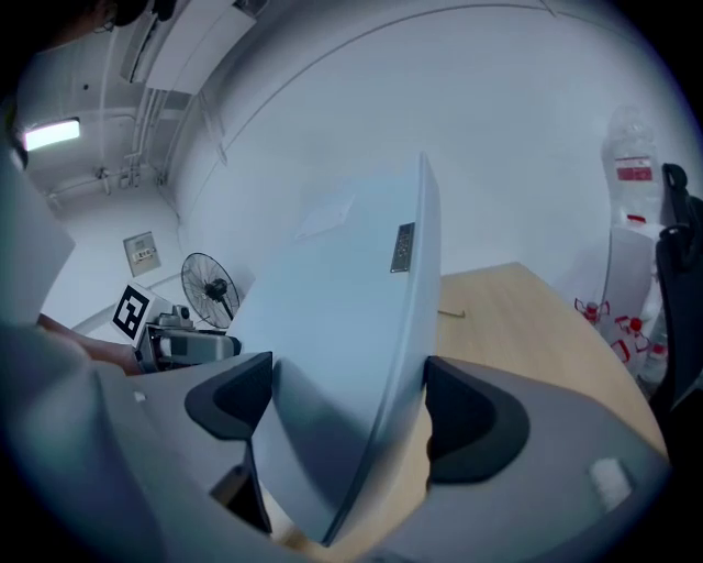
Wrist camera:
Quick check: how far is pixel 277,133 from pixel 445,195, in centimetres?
approx. 102.0 centimetres

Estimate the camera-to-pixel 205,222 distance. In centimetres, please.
approx. 144.4 centimetres

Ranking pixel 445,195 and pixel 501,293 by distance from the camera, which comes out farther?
pixel 445,195

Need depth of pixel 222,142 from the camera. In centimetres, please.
approx. 97.6 centimetres

